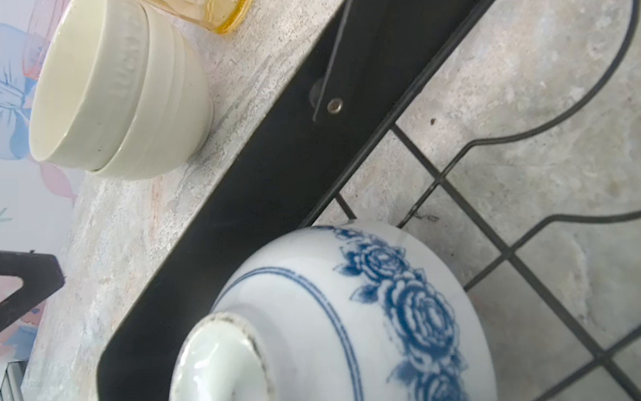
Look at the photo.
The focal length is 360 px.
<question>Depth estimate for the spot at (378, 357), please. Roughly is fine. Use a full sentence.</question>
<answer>The spot at (378, 357) is at a depth of 9 centimeters.</answer>
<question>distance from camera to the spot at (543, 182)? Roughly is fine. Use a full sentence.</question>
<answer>Measured from the camera, the spot at (543, 182) is 13 centimeters away.</answer>
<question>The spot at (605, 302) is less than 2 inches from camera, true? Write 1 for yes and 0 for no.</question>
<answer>0</answer>
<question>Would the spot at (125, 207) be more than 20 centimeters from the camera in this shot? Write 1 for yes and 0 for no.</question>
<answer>1</answer>
